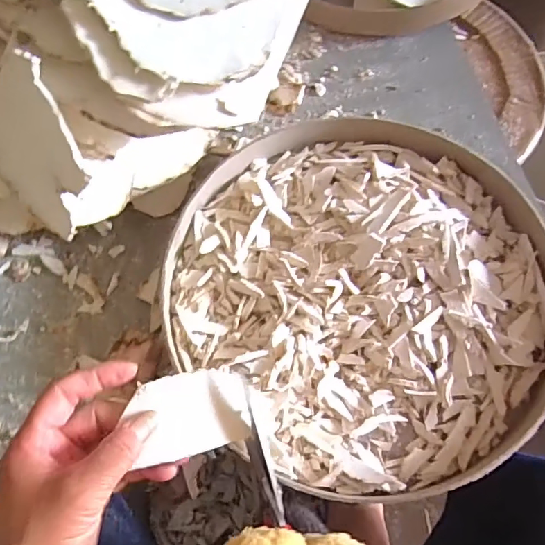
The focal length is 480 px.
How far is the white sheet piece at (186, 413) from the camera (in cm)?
29.2
